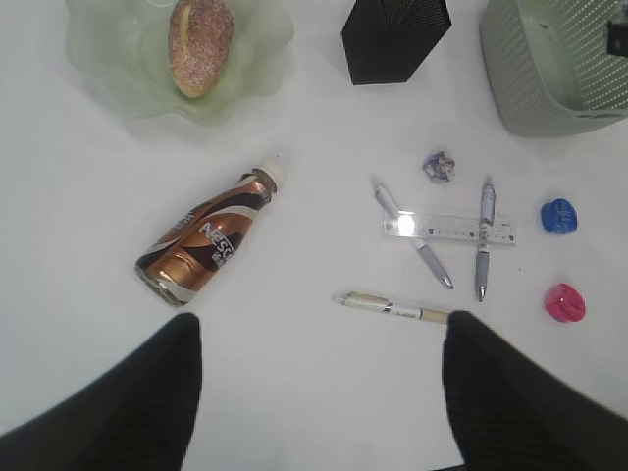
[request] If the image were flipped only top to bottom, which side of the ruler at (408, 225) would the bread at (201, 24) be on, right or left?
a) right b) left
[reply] b
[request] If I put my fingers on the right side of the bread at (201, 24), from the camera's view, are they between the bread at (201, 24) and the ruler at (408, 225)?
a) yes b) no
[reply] a
